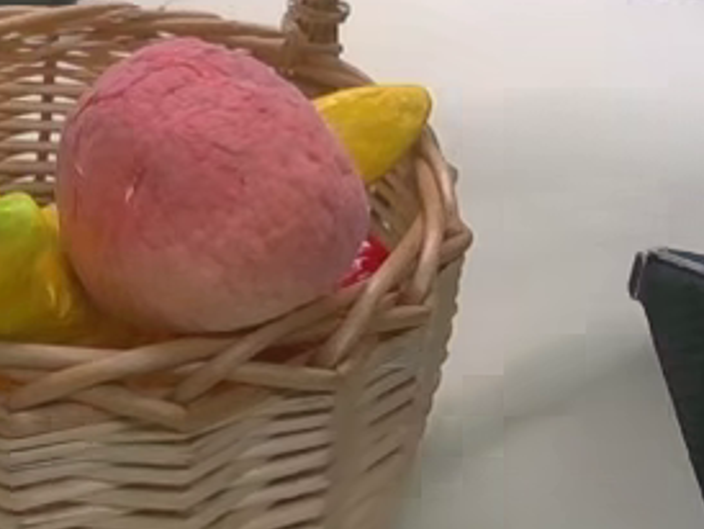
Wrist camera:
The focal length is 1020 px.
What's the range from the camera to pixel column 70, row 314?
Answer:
The depth is 20.0 centimeters.
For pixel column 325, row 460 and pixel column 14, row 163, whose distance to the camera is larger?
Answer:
Pixel column 14, row 163 is deeper.
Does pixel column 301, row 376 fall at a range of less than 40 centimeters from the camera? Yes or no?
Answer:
Yes.
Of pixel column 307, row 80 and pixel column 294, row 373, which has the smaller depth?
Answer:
It looks like pixel column 294, row 373 is nearer.
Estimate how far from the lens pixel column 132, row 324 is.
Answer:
The depth is 19.9 centimeters.
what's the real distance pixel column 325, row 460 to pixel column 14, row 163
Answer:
It comes to 18.2 centimeters.
